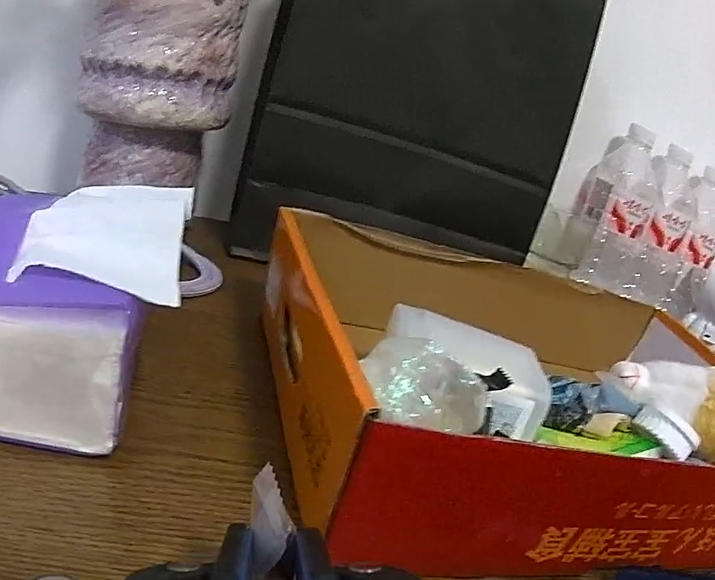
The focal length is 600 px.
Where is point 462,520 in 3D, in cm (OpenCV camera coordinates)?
(3.8, 7.9, 19.7)

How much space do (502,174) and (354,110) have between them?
138 mm

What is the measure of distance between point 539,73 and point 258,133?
24.4cm

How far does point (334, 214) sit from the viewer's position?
0.497m

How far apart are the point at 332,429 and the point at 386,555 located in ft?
0.166

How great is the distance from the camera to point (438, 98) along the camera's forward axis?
18.95 inches

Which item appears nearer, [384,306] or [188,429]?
[188,429]

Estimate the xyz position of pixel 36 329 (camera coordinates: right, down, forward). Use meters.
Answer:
(-0.114, 0.011, 0.193)

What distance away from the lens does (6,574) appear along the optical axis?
0.154m

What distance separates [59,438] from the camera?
0.212 meters

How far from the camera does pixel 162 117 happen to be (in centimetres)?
43.4

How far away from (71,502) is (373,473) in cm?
11.4

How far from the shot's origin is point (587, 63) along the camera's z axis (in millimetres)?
475

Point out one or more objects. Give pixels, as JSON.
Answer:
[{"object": "clear packet", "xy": [268, 512]}]

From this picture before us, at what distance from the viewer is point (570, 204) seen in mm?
660

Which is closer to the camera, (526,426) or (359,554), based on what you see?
(359,554)

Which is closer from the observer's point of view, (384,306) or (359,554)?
(359,554)

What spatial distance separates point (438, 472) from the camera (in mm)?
184
